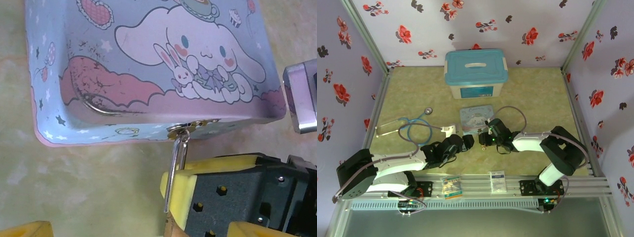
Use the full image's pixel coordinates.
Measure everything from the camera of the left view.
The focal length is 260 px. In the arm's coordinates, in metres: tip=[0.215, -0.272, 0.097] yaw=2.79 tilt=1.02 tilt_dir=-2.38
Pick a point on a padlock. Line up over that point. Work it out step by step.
Padlock: pixel (172, 229)
Spot straight below the gripper: (59, 224)
Offset right in the picture ≈ 0.080 m
Offset up in the picture ≈ -0.001 m
Picture right, in the arm's axes = (cos(yaw), sin(yaw)) = (cos(2.79), sin(2.79)) = (-0.939, 0.344)
Picture up, in the arm's axes = (-sin(yaw), cos(yaw)) = (-0.344, -0.939)
Move = offset right · picture right + offset up · picture up = 0.080 · (-0.939, 0.344) + (-0.001) · (-0.344, -0.939) = (-0.075, 0.028) m
New position = tip + move = (0.215, -0.272) + (-0.075, 0.028) = (0.140, -0.244) m
Distance to move = √((-0.075)² + 0.028²) = 0.080 m
Lined up to begin with (within 0.02 m)? 0.080 ≥ 0.02, so no
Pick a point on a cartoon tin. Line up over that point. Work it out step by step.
Cartoon tin: pixel (143, 56)
Spot straight below the gripper: (59, 224)
Offset right in the picture ≈ 0.005 m
Offset up in the picture ≈ 0.076 m
Picture right, in the arm's axes = (cos(yaw), sin(yaw)) = (cos(2.79), sin(2.79)) = (-0.939, 0.344)
Picture up, in the arm's axes = (-sin(yaw), cos(yaw)) = (-0.344, -0.939)
Move = offset right · picture right + offset up · picture up = 0.005 · (-0.939, 0.344) + 0.076 · (-0.344, -0.939) = (-0.031, -0.070) m
New position = tip + move = (0.215, -0.272) + (-0.031, -0.070) = (0.184, -0.342) m
Distance to move = √((-0.031)² + (-0.070)²) = 0.077 m
Lined up to begin with (within 0.02 m)? 0.077 ≥ 0.02, so no
